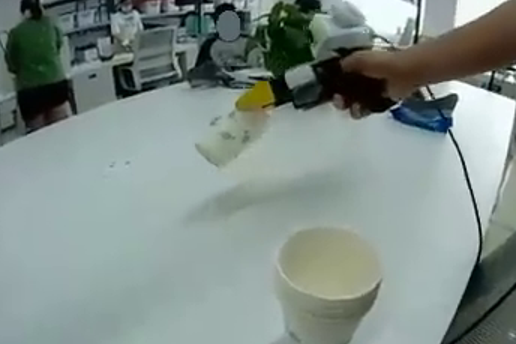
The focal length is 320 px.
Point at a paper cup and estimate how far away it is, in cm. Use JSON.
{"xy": [233, 131], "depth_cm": 37.8}
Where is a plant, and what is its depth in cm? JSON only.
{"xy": [285, 39], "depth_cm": 73.7}
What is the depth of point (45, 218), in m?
0.401
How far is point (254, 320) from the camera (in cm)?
29.2
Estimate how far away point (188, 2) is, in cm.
326.3
